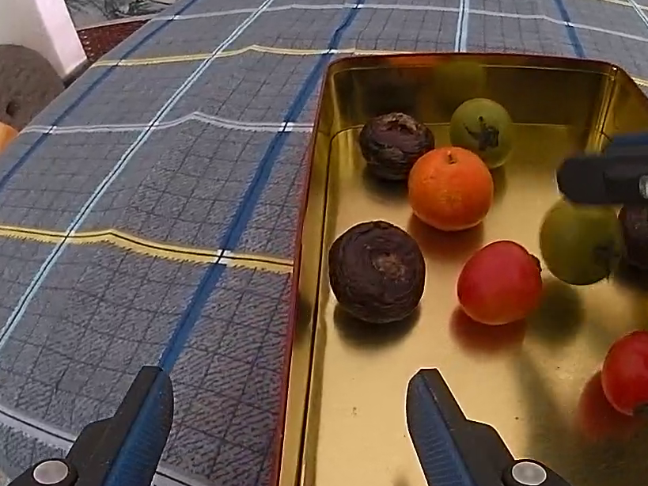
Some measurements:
[request] Counting pixel columns from the left edge, does the red fruit near (498, 286) sit in a higher-numbered column than the red tomato near (638, 372)?
A. yes
B. no
[reply] B
[request] Suppose someone rolled the red tomato near (638, 372) directly at the tangerine near (449, 183). Would it head toward the right or left of the photo?
A. right
B. left
[reply] B
[request] Suppose the red fruit near (498, 286) gets carried past the brown fruit near (374, 258) to its far side. Would it go left or right across the image?
A. left
B. right
[reply] A
